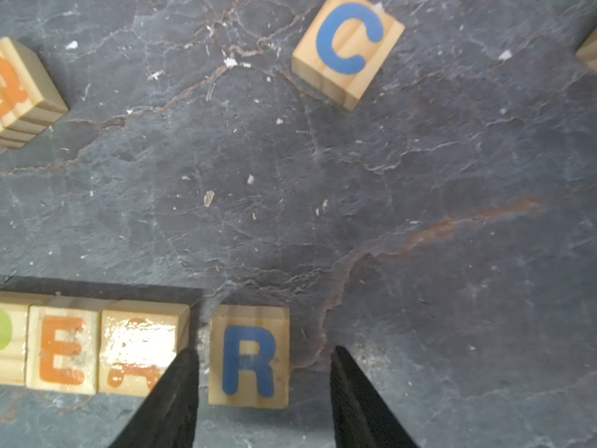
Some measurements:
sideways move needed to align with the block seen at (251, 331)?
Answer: left by 0.6 cm
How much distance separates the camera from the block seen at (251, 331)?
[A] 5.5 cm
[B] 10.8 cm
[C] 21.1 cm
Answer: [B] 10.8 cm
